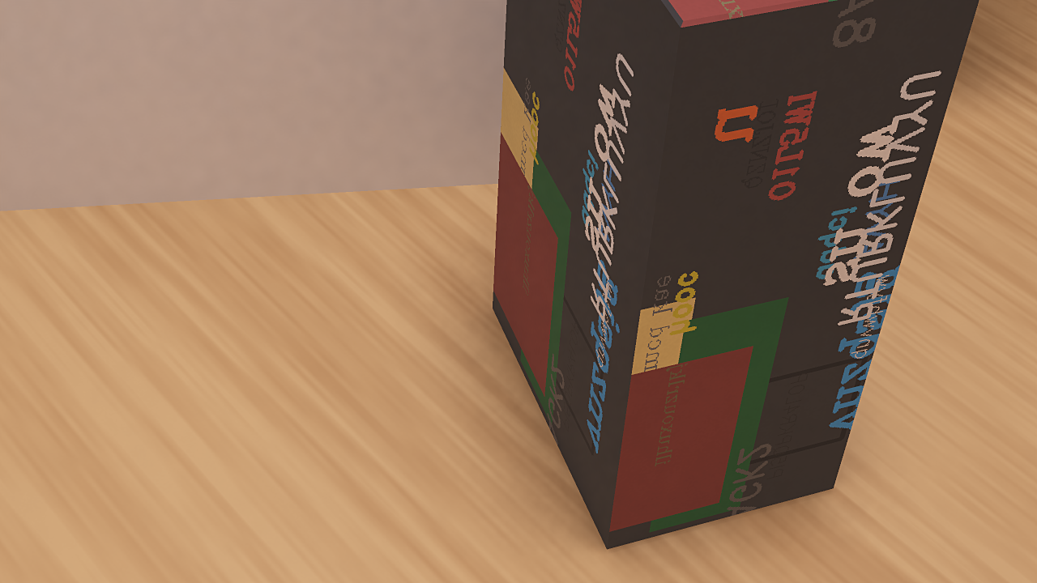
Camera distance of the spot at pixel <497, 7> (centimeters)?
46 cm

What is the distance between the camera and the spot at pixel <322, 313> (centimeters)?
46 cm

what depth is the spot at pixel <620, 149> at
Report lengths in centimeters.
33 cm

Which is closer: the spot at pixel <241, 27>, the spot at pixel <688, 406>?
the spot at pixel <688, 406>

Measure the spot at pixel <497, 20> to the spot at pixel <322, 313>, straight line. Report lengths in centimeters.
10 cm

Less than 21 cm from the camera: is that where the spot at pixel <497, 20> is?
no

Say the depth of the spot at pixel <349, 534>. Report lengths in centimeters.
40 cm

